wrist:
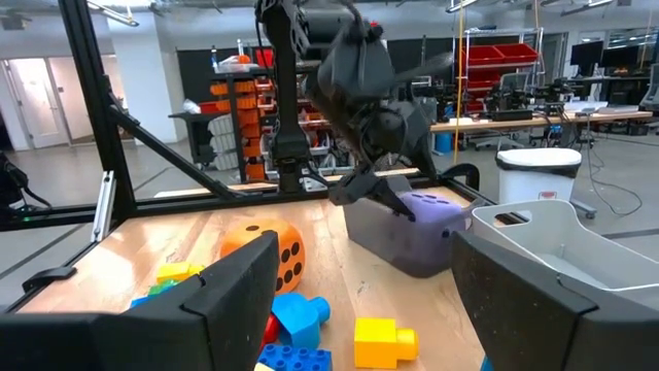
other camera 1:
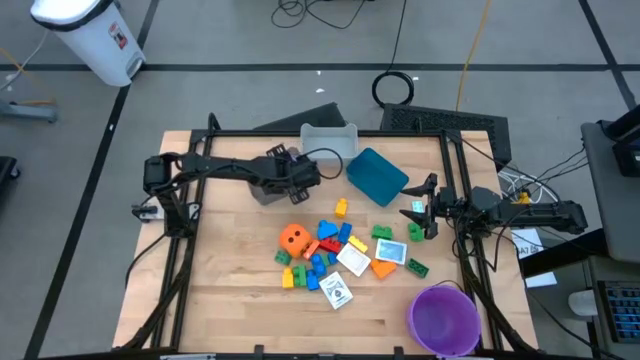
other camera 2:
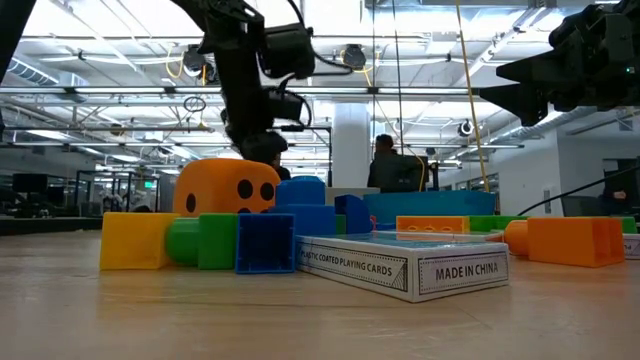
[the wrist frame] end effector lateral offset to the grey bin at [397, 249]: right: 3.1 inches
